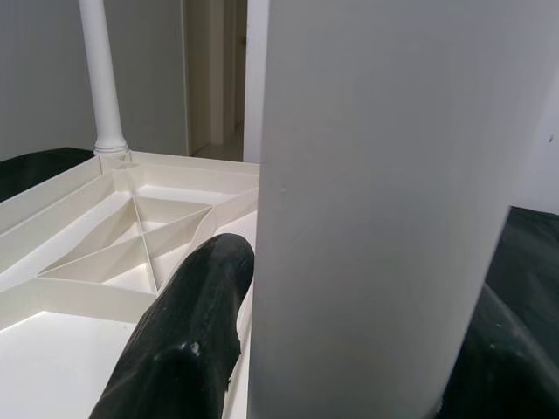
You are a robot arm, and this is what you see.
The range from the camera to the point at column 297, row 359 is 6.2 cm.
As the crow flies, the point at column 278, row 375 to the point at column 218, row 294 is 1.8 cm.
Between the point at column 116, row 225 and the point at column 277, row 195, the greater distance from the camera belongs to the point at column 116, row 225.
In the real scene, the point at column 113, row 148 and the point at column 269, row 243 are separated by 51.0 cm, point to point.
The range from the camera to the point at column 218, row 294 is 6.8 cm.
